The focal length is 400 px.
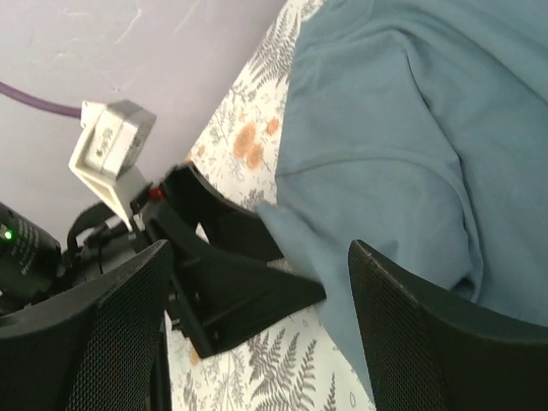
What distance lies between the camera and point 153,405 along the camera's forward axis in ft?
1.487

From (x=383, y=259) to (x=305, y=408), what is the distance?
0.683 feet

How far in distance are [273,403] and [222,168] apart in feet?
0.927

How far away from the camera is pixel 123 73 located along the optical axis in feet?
1.842

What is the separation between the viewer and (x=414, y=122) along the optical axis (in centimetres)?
27.8

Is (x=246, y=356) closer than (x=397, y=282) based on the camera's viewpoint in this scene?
No

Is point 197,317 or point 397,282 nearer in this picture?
point 397,282

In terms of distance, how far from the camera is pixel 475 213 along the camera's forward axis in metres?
0.228

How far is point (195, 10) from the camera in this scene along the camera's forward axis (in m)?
0.531

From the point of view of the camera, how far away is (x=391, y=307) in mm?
100

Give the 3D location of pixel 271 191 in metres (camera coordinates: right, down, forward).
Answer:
(-0.003, -0.014, 0.399)

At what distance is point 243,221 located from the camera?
0.319 meters

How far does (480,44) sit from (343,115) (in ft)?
0.390

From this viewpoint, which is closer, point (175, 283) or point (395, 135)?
point (175, 283)

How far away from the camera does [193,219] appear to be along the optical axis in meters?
0.315

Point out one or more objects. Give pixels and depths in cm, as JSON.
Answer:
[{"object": "shirt", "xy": [425, 81], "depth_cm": 28.2}]

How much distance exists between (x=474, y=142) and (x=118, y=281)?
22.0 centimetres

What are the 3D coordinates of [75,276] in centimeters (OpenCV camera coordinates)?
(-13.0, 4.7, 25.7)
